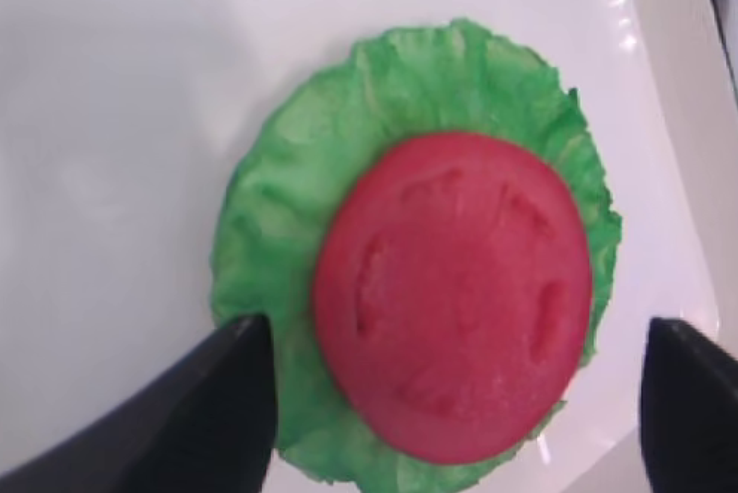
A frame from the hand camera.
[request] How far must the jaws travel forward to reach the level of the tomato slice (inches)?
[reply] Around 1.8 in to go.
